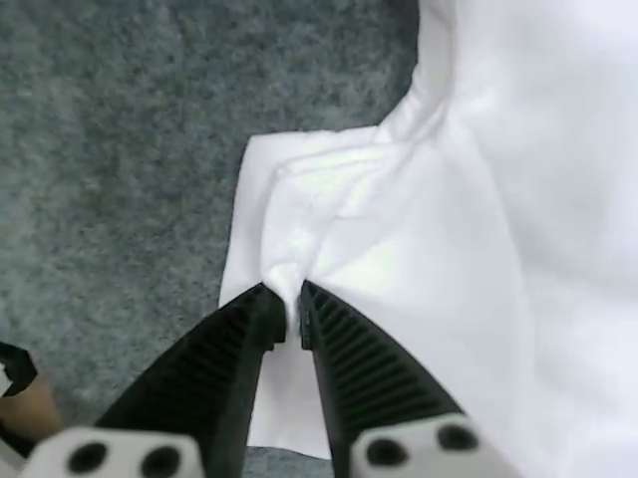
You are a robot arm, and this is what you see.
Prompt: From where this photo was taken, how far away is the sleeve at [298, 188] in cm? Spell it out.
Response: eleven centimetres

Prompt: What's the distance to the point at [391, 124] from the camera position in cm? Spell it out.
Response: eleven centimetres

Prompt: What distance separates the point at [155, 79] from the camera in cm? Spell it out.
Response: eleven centimetres

Prompt: Distance of the point at [354, 106] from the lens in cm? Spell it out.
Response: eleven centimetres

Prompt: Which object has the greater depth, the point at [26, 367] or the point at [412, 414]?
Response: the point at [26, 367]

Prompt: I'm trying to tell which is farther from the camera, the point at [93, 391] or the point at [196, 64].
Response: the point at [93, 391]

Prompt: Say how far the sleeve at [298, 188] is from the point at [391, 124]. (in cm) Spell it out.
Response: three centimetres

